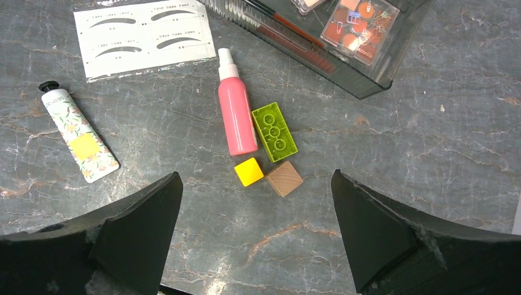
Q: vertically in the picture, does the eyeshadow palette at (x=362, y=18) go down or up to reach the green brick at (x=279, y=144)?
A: down
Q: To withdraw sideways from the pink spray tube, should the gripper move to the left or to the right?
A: right
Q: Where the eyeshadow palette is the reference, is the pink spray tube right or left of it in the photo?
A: left
